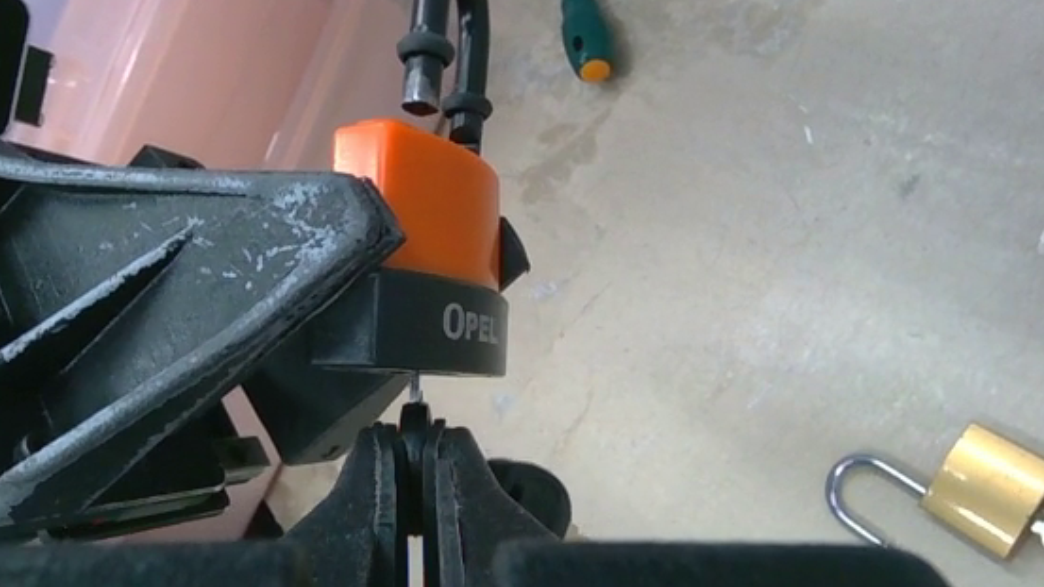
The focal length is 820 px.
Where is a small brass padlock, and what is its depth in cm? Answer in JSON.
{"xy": [986, 495], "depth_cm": 28.1}
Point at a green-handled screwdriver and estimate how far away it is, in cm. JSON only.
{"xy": [586, 36], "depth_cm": 46.3}
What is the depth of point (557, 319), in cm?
45.7
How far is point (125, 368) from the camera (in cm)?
14.1
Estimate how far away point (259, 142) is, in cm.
49.1
